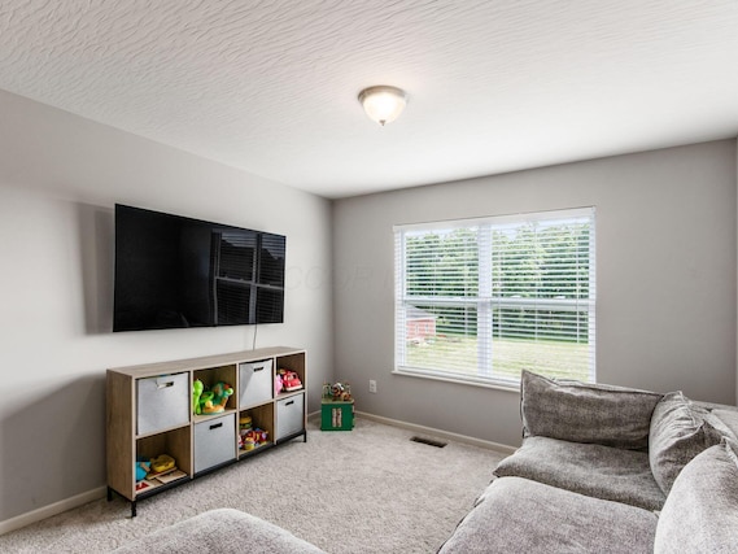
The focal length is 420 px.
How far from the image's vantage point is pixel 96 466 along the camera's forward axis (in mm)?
2628

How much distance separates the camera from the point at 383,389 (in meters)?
4.29

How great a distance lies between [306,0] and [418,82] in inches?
29.9

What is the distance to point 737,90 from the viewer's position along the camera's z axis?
216cm

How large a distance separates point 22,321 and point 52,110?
4.06 ft

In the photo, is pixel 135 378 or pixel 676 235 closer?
pixel 135 378

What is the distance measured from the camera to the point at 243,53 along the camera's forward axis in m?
1.86

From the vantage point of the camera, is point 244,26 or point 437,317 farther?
point 437,317

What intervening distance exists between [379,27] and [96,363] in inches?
101

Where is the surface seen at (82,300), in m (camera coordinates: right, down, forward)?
(-1.79, 0.15, 2.58)

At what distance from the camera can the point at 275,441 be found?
338 centimetres

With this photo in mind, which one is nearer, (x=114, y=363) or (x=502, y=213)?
(x=114, y=363)

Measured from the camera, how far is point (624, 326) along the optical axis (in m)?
3.13

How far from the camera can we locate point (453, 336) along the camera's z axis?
3947mm

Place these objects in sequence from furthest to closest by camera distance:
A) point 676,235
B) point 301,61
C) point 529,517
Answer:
point 676,235 → point 301,61 → point 529,517

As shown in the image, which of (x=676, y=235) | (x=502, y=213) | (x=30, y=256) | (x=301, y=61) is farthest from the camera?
(x=502, y=213)

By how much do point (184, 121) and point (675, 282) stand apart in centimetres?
346

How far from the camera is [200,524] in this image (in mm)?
1487

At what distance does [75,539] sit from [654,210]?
414cm

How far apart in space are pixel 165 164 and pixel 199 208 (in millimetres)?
399

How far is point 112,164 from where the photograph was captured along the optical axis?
2.72 metres

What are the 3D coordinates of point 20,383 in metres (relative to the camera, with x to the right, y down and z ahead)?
(-1.95, 0.59, 2.31)

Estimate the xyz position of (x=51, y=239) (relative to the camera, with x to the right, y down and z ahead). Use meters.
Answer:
(-1.88, -0.22, 2.45)
